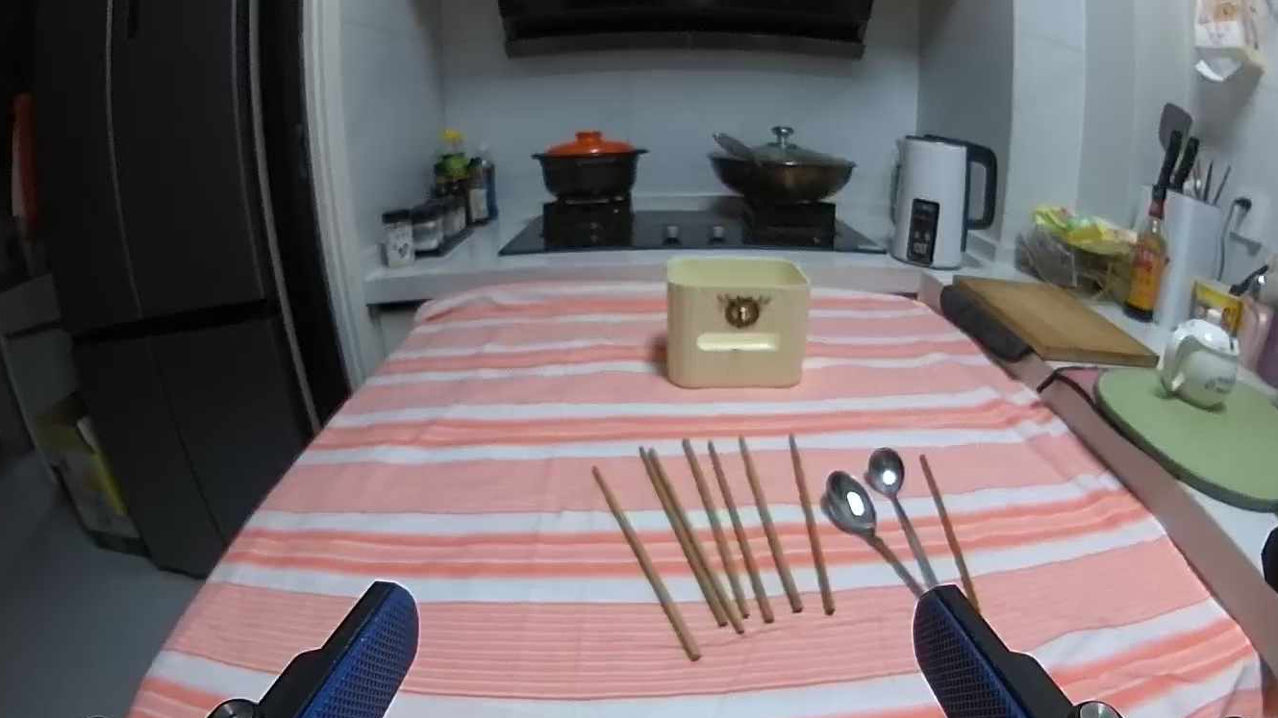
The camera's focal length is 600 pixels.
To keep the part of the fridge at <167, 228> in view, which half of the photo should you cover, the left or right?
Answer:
Right.
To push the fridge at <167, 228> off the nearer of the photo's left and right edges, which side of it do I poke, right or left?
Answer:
Right.
